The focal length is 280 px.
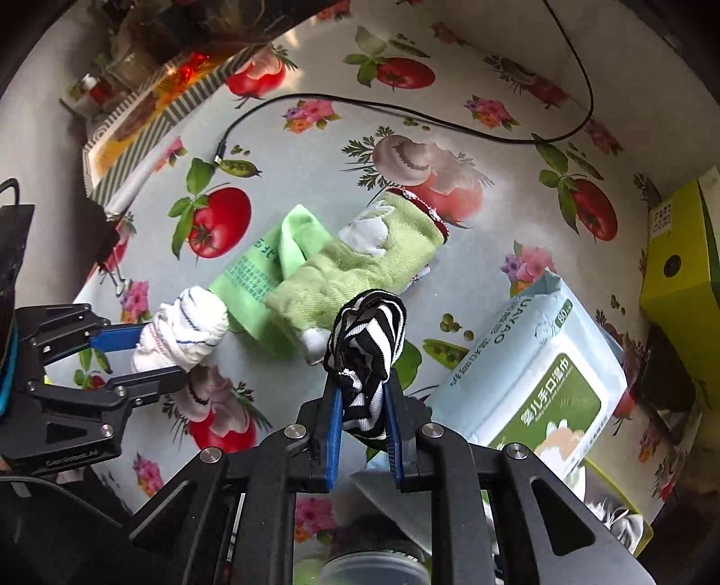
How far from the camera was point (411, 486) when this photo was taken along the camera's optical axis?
68 millimetres

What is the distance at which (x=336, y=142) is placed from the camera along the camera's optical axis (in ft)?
0.70

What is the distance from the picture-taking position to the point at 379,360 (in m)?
0.10

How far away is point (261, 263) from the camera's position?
0.19 m

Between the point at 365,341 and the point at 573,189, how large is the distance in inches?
10.01

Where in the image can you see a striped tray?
(149, 112)

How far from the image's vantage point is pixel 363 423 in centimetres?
10.7

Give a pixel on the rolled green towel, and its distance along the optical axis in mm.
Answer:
(360,274), 150 mm

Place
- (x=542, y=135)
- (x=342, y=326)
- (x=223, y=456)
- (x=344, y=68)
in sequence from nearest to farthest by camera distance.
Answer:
(x=223, y=456) < (x=342, y=326) < (x=542, y=135) < (x=344, y=68)

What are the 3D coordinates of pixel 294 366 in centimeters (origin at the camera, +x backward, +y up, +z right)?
(-18.4, -4.2, -4.5)

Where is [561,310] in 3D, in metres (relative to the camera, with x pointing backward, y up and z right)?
(-0.118, -0.002, 0.107)

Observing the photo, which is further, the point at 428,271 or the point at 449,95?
the point at 449,95

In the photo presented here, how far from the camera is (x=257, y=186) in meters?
0.21

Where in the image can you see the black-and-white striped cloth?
(369, 342)

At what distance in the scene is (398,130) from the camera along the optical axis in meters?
0.21

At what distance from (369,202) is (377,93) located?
0.458 ft

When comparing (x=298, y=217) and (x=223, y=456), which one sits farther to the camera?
(x=298, y=217)

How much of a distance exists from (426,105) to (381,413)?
0.27 metres

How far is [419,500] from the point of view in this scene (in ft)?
0.40

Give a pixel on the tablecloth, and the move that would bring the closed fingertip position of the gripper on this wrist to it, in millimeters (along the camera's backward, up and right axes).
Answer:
[315, 162], offset (-81, 158, -38)

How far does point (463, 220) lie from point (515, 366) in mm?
120
